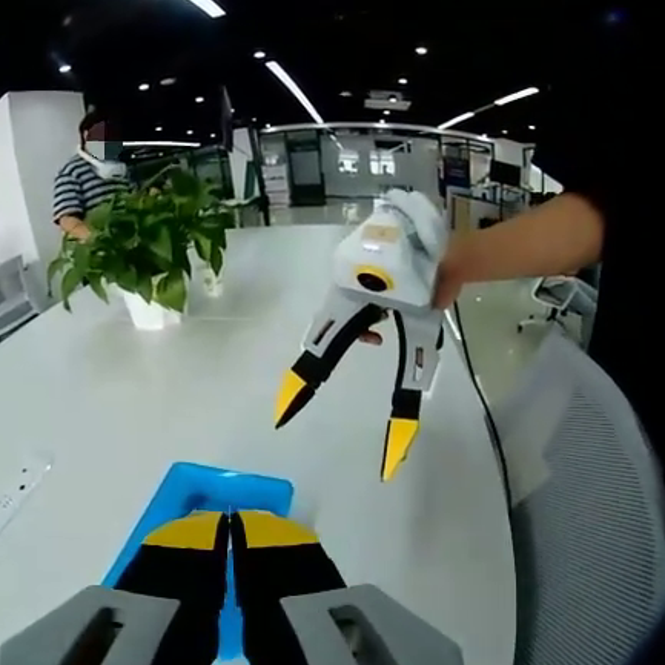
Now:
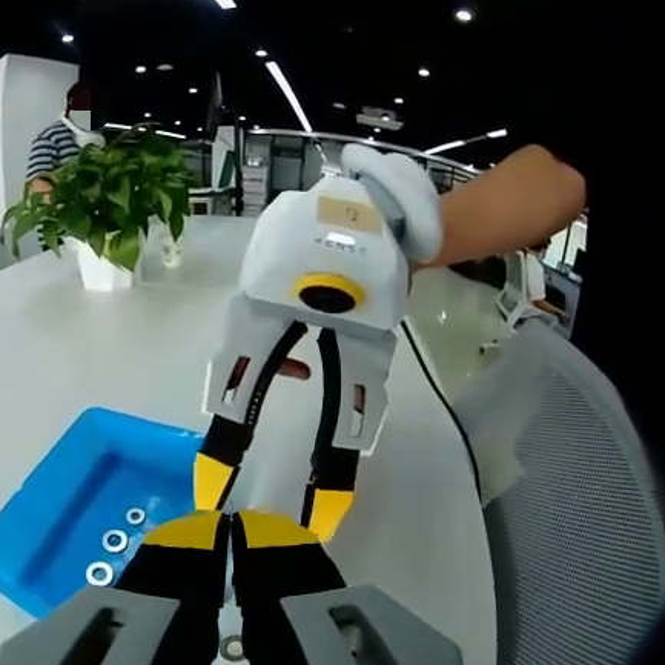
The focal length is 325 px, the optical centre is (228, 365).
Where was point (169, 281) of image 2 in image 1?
[215, 312]
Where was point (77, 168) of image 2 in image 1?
[112, 218]
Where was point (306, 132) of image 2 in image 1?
[318, 124]
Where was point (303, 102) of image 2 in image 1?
[309, 95]
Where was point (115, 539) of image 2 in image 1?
hidden
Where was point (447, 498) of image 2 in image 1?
[478, 505]
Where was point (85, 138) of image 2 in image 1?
[107, 170]
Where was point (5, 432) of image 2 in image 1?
[93, 482]
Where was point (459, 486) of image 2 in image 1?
[490, 493]
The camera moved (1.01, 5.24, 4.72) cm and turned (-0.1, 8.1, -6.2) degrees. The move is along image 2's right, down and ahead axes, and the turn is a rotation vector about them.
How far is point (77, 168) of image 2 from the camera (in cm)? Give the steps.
Match in image 1: (112, 218)
Lens distortion: too large to triangulate
Depth by eye ≈ 47.2 cm
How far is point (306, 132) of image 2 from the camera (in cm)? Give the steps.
Match in image 1: (318, 124)
Lens distortion: too large to triangulate
Depth by eye ≈ 475.8 cm
